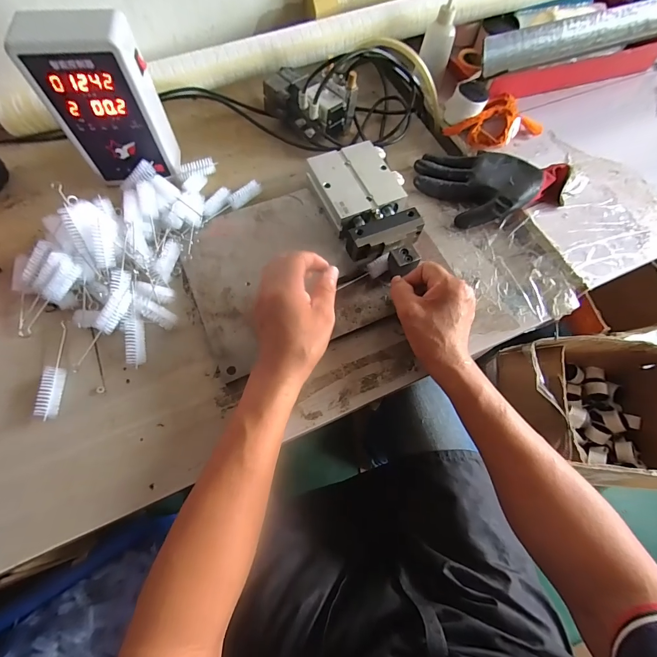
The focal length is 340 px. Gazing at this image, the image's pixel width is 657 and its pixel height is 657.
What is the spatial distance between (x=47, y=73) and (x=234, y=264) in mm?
265

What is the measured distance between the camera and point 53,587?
2.540 ft

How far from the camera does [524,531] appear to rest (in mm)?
328

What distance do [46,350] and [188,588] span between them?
311 mm

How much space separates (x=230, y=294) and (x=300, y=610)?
1.311 ft

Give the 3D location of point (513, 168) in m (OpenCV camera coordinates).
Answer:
(0.264, -0.228, 0.489)

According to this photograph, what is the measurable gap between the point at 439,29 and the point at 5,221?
68.3 centimetres

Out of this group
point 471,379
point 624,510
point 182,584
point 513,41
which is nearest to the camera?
point 182,584

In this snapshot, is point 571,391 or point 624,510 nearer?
point 571,391

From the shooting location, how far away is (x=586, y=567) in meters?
0.278

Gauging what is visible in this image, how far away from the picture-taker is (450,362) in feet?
1.136

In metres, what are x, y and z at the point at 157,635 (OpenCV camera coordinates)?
(-0.126, 0.227, 0.254)

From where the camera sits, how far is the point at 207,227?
1.513ft

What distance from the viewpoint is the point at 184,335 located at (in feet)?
1.340

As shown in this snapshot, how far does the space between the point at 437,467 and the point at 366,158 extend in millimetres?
437

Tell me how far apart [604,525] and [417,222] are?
34.9cm

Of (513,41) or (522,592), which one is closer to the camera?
(522,592)

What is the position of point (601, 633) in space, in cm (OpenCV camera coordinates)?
(21.6, 24.2, 27.2)

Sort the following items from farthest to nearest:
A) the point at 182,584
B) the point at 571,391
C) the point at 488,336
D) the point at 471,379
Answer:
the point at 571,391 → the point at 488,336 → the point at 471,379 → the point at 182,584

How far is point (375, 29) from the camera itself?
547 millimetres

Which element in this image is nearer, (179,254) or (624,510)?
(179,254)

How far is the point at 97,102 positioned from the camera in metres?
0.391

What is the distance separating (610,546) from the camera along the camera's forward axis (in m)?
0.276
